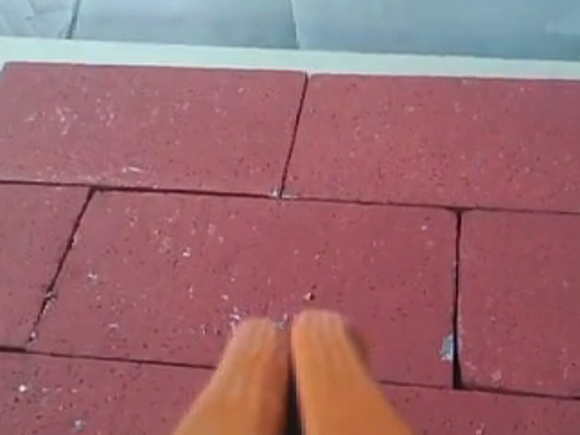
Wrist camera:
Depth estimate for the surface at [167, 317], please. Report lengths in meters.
0.517
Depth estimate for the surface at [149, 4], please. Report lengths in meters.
0.737
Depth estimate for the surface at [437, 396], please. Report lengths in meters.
0.465
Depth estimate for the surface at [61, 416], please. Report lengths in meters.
0.483
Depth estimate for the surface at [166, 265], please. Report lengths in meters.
0.541
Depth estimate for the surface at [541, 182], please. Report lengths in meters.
0.545
